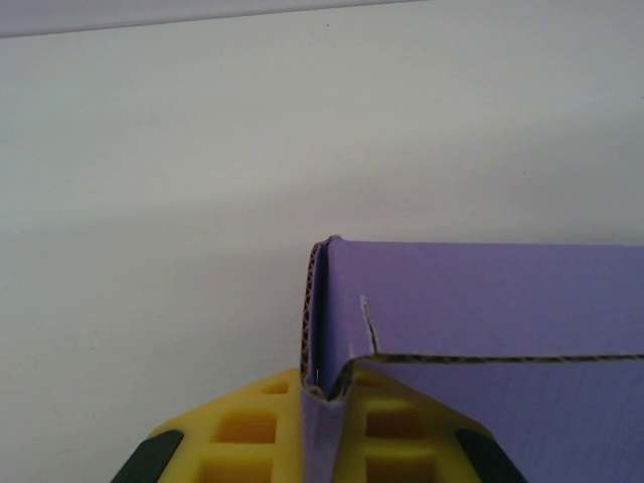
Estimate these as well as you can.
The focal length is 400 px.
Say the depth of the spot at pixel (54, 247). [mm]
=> 215 millimeters
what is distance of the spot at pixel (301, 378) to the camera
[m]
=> 0.083 meters
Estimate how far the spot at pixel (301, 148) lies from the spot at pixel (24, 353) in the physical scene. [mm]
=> 189 millimeters
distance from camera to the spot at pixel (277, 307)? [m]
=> 0.198 meters
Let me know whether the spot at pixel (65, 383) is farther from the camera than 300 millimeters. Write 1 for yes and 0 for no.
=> 0
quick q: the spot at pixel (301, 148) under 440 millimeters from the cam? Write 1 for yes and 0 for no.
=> 1
